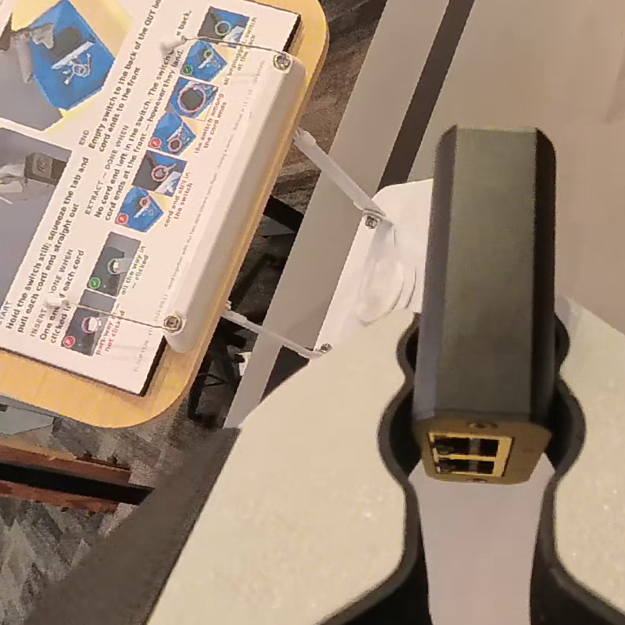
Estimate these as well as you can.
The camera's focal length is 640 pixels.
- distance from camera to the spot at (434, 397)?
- 8.8 cm
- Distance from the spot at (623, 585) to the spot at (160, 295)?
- 41.6 cm
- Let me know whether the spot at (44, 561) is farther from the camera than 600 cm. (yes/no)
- No
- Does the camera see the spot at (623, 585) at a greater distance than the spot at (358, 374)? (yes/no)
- No
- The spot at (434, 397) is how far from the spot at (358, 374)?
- 1.9 cm
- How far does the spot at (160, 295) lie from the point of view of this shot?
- 45.7 cm
